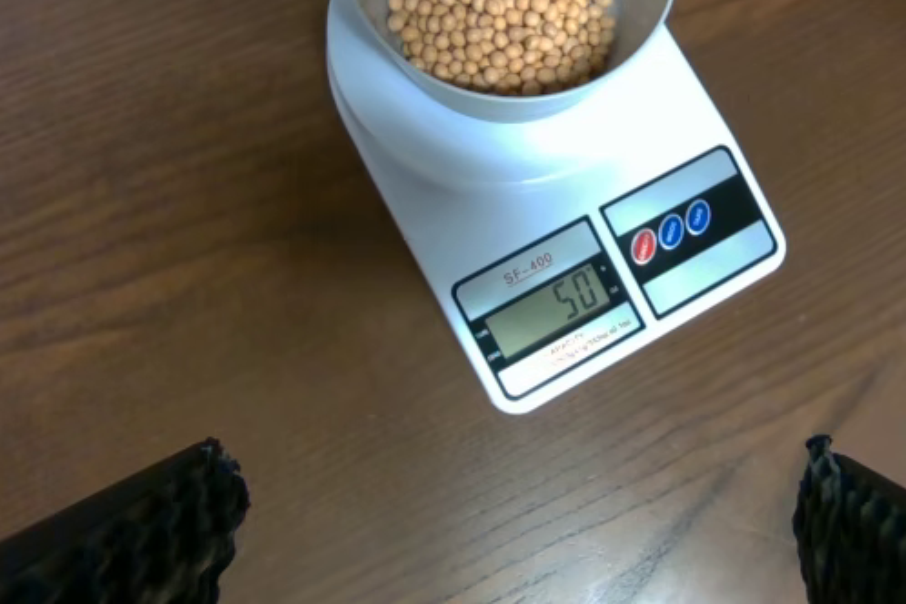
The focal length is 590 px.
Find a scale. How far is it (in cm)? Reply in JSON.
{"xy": [583, 215], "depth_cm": 25.7}
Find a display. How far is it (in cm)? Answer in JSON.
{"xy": [566, 302], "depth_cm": 25.3}
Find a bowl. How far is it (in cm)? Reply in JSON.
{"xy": [648, 4], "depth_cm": 22.3}
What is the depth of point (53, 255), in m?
0.256
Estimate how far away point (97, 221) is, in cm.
26.0
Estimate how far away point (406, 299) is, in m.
0.266
